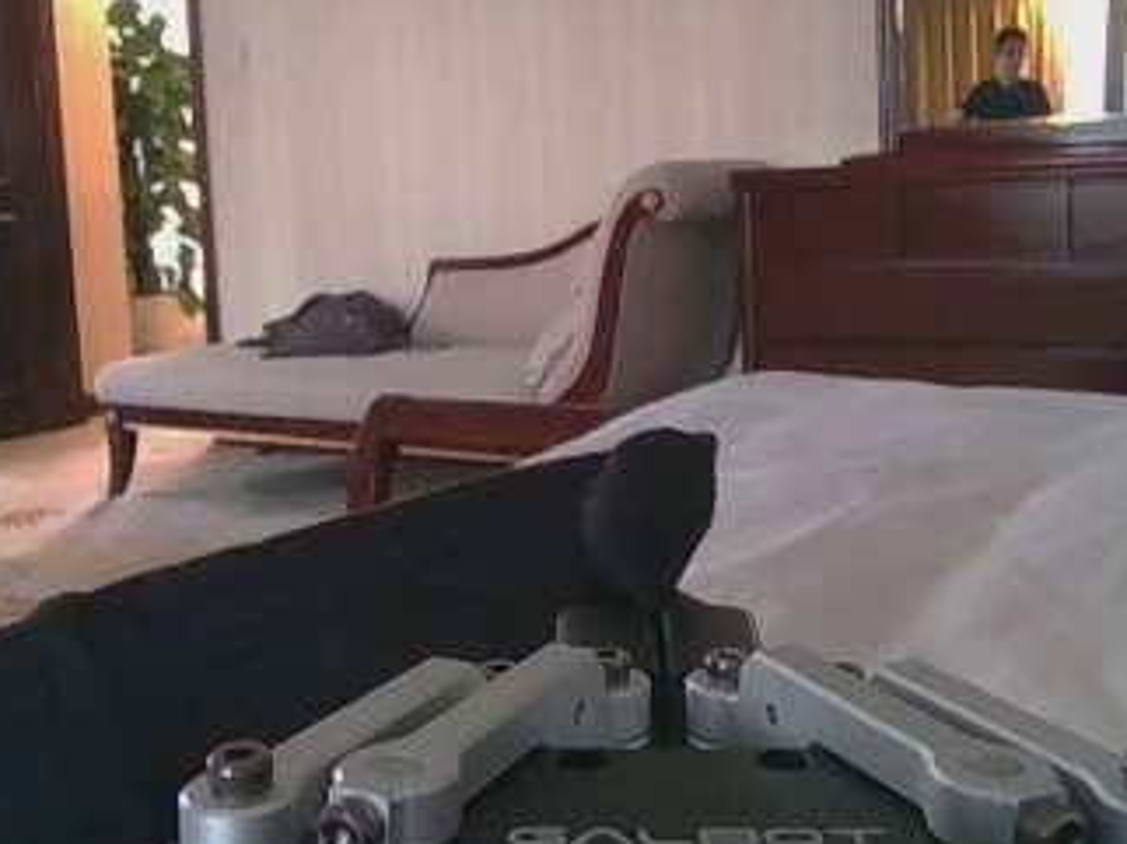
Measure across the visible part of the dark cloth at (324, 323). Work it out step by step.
True span ≈ 44.5 cm
Edges: (267, 323), (407, 323)
Span in the image = 407 - 267 = 140 px
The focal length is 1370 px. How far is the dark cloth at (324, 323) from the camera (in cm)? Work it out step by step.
Distance from the camera = focal length * true span / span in the image = 1370 * 44.5 / 140 = 435.5 cm
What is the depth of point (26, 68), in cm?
499.5
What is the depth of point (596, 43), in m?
3.900
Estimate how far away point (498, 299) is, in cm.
399.0
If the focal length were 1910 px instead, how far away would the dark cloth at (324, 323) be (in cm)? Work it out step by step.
Distance from the camera = focal length * true span / span in the image = 1910 * 44.5 / 140 = 607.1 cm
